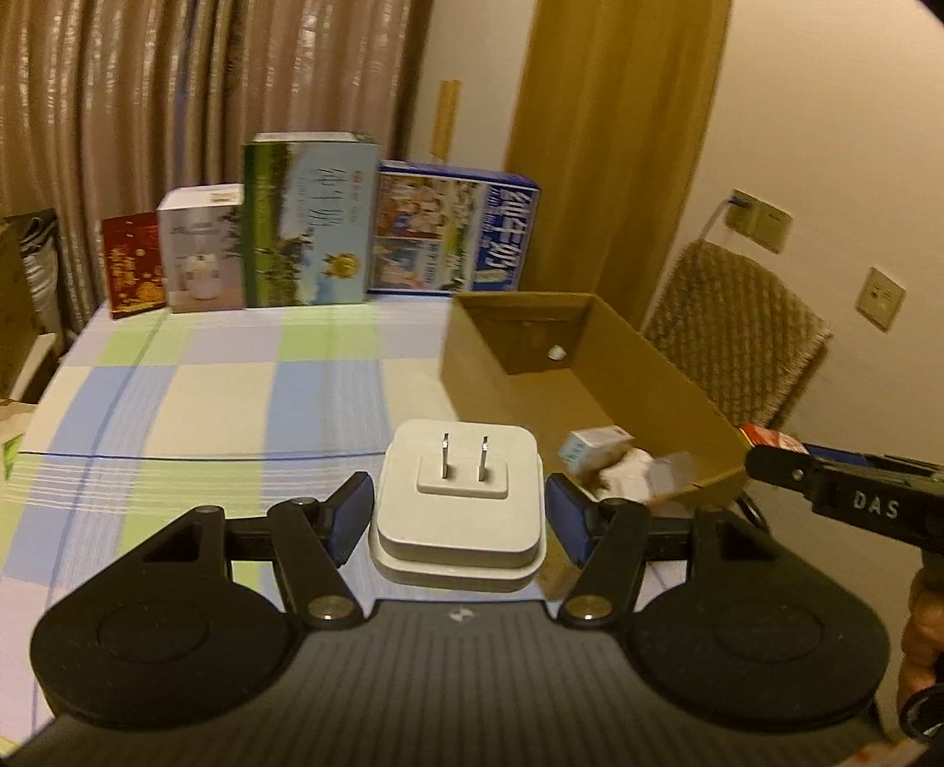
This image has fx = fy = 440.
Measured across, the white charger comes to 0.05m.
